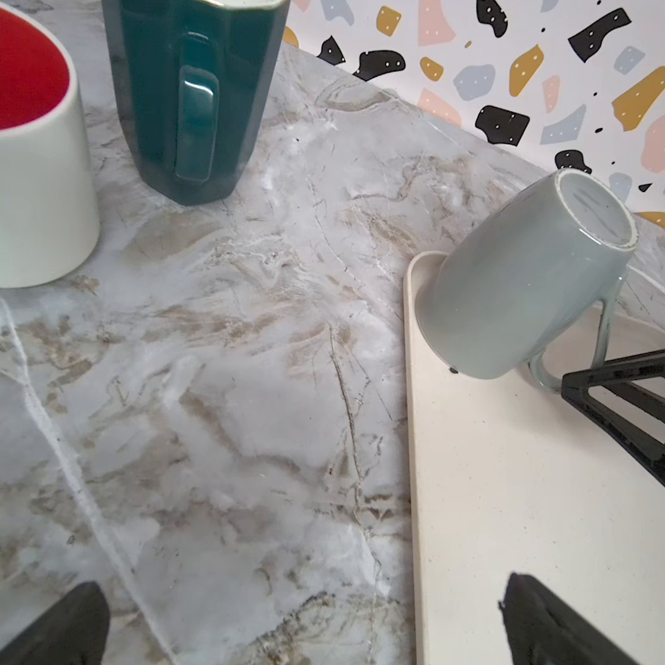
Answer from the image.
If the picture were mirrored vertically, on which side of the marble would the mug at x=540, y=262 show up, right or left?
right
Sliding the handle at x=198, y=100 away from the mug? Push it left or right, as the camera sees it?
left
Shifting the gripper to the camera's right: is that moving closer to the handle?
no
